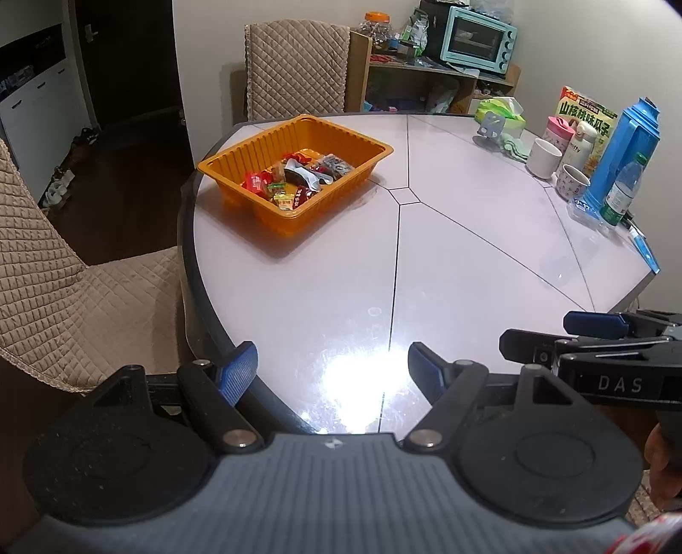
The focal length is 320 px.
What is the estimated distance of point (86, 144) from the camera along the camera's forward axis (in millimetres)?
2005

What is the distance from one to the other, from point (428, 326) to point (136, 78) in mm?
3138

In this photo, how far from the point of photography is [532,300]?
16.78 inches

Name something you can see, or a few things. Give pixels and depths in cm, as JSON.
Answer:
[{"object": "ribbed orange plastic tray", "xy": [239, 151], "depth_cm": 51.0}]

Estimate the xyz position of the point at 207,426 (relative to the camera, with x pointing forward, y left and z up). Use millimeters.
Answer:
(63, 29, -37)

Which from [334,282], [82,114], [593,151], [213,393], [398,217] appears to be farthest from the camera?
[82,114]

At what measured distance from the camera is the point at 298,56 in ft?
3.598

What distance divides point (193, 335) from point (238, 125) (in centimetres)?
55.6

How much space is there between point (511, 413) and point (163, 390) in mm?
100

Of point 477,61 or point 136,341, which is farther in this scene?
point 477,61

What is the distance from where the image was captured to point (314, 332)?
1.214 ft

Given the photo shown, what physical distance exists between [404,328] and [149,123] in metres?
2.911

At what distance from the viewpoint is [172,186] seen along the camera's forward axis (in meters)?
1.694

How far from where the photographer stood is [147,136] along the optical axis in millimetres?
2136

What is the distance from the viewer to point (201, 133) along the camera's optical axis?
1453 millimetres

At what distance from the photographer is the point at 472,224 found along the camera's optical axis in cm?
52.5

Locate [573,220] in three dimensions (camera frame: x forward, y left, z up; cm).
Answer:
(58.7, -56.9, 11.7)

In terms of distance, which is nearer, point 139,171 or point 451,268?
point 451,268
